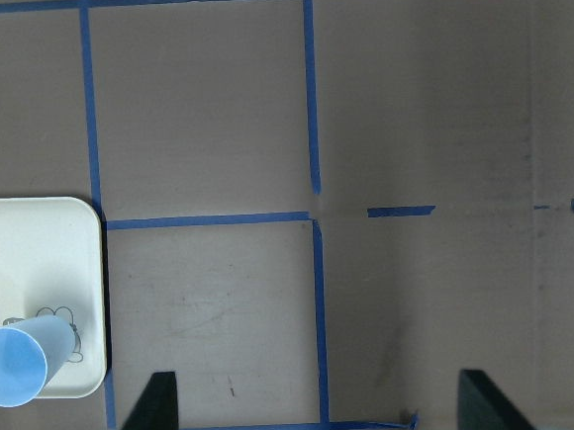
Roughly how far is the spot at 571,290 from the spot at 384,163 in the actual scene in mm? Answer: They're about 252 millimeters apart.
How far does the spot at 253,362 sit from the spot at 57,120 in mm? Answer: My estimate is 343 millimeters.
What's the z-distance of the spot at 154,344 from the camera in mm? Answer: Roughly 514 millimeters from the viewpoint.
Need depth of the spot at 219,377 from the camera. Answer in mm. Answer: Somewhere near 516 millimeters.
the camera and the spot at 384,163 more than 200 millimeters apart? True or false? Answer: true
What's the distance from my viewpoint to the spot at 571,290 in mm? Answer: I'd estimate 509 millimeters.
